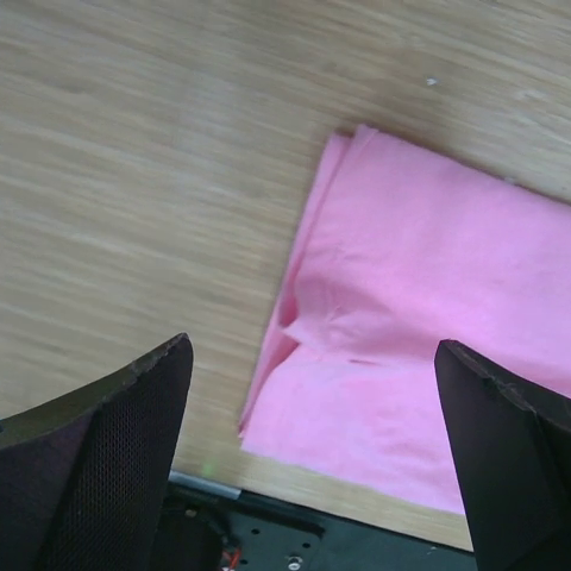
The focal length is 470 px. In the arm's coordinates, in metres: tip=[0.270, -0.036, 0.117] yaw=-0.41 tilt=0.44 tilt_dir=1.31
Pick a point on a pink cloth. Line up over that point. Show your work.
Pink cloth: at (420, 250)
Spot straight below the gripper: (334, 234)
Error right in the image ≈ 0.046 m
Error up in the image ≈ -0.007 m
Image right, in the arm's axes = (cos(yaw), sin(yaw)) = (cos(-0.41), sin(-0.41)) = (0.917, -0.399)
Image up, in the arm's axes = (-sin(yaw), cos(yaw)) = (0.399, 0.917)
Move = error right × image right + error up × image up = 0.046 × (0.917, -0.399) + (-0.007) × (0.399, 0.917) = (0.039, -0.025) m
New position = tip + move = (0.270, -0.036) + (0.039, -0.025) = (0.309, -0.061) m
Length of the move = √(0.039² + (-0.025)²) = 0.046 m
Lined up to begin with (within 0.02 m)? 0.046 ≥ 0.02, so no
